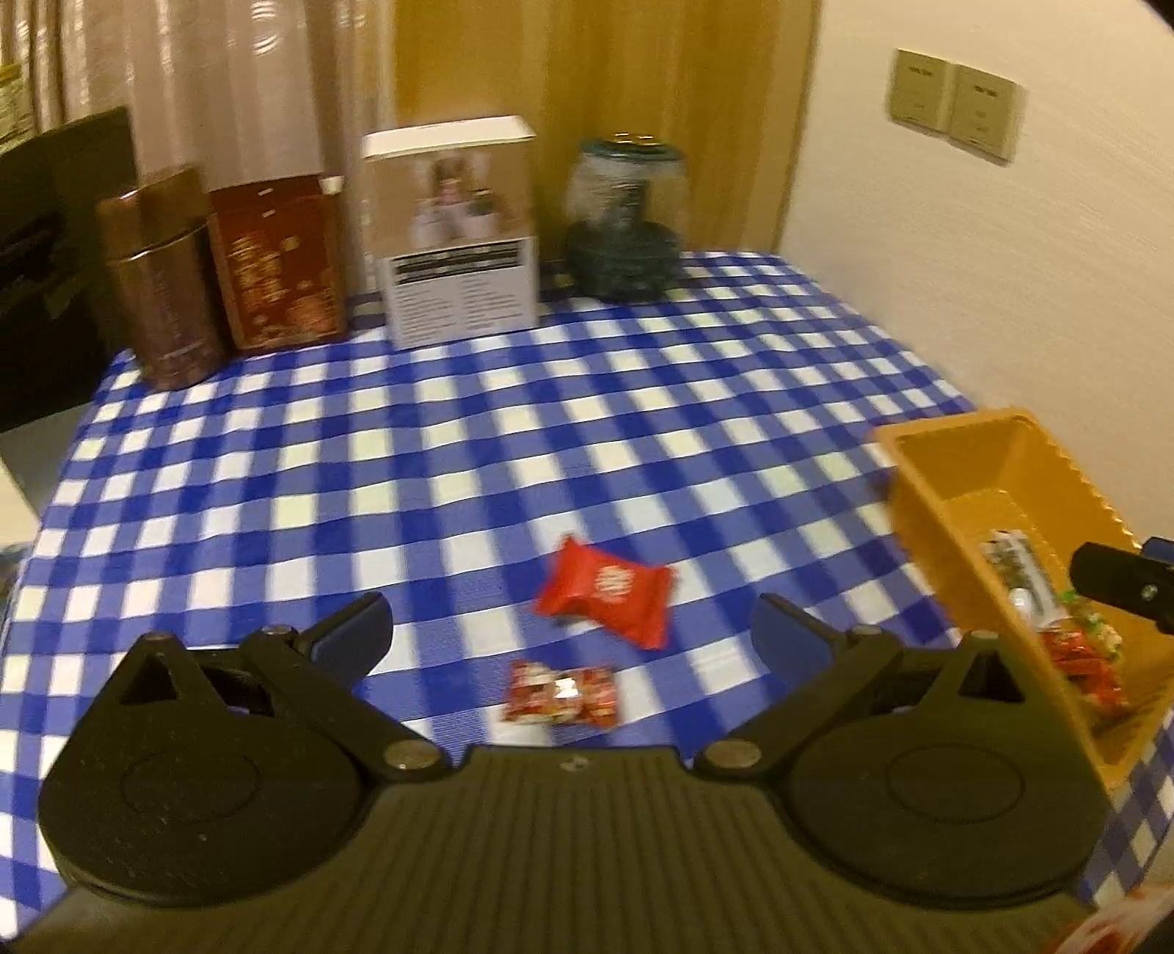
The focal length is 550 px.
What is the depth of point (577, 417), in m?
0.405
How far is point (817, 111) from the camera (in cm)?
54.1
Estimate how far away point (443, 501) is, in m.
0.339
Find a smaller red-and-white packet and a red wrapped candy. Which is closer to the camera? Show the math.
Smaller red-and-white packet: at (562, 694), depth: about 24.1 cm
Red wrapped candy: at (606, 591), depth: about 26.6 cm
Compare the depths: 24.1 < 26.6
Closer to the camera: smaller red-and-white packet
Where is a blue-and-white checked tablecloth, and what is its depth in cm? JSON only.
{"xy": [412, 470], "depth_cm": 35.7}
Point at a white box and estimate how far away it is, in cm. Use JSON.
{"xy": [459, 235], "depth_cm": 41.4}
